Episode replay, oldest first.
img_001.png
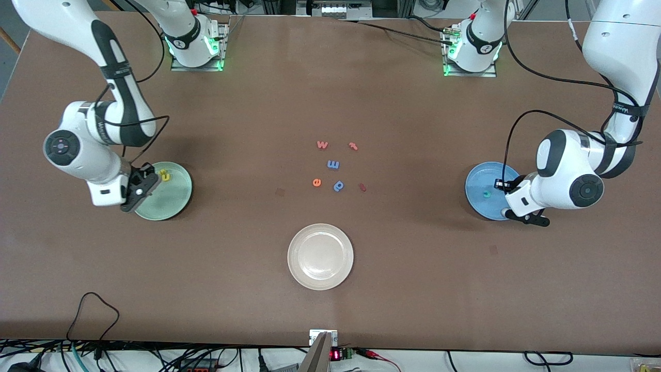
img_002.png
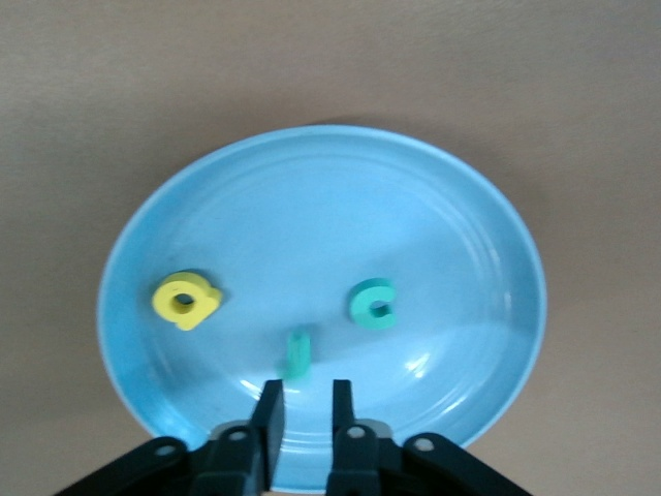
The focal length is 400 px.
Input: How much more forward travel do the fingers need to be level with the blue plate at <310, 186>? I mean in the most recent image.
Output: Around 1 cm to go.
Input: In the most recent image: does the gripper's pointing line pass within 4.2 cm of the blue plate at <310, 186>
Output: no
